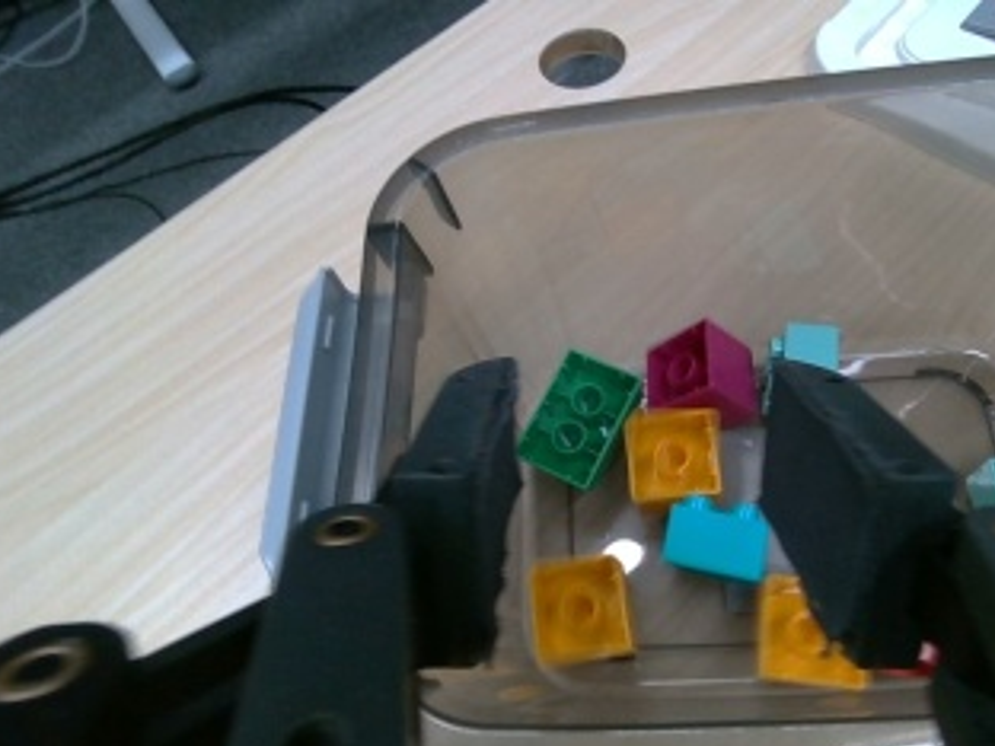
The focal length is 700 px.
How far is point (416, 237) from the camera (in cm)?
19.1
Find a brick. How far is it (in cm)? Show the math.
Pixel: (674, 457)
Opposite edges: (671, 408), (675, 500)
Apparent size = sqrt((675 - 671)^2 + (500 - 408)^2) = 92 px
Real size: about 3.4 cm
Depth = focal length * real size / apparent size = 700 * 3.4 / 92 = 25.9 cm
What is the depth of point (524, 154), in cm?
19.6
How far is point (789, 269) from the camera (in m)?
0.25
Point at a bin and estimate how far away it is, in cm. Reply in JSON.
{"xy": [894, 205], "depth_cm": 22.1}
